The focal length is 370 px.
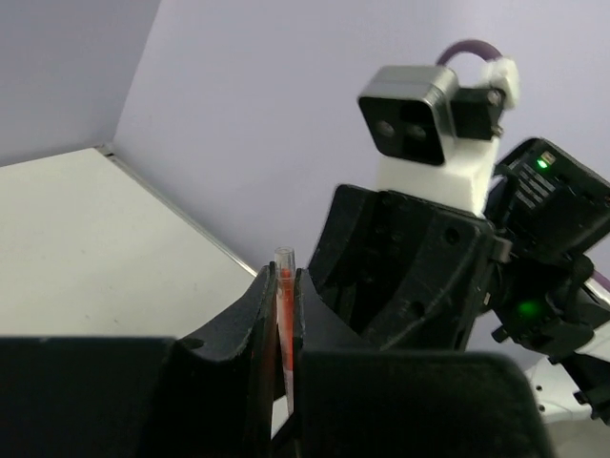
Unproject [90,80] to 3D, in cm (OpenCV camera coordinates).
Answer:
(-37.8, -26.6, 65.3)

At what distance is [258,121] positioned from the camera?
0.700 metres

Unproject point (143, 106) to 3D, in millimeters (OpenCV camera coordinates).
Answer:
(-330, -257, 764)

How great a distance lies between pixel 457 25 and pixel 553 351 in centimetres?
49.1

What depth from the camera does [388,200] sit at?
0.185 meters

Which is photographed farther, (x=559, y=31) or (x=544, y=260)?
(x=559, y=31)

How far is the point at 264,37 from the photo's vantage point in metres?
0.640

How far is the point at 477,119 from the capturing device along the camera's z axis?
15.9 centimetres

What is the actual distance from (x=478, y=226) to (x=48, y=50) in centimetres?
65.9

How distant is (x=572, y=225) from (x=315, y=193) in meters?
0.536

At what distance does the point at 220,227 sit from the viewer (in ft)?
2.678

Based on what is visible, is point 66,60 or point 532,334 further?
point 66,60

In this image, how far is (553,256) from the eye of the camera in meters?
0.219

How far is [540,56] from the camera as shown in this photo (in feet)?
1.754

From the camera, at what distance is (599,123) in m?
0.543

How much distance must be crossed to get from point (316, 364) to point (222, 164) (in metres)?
0.758

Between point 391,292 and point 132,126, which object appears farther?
point 132,126
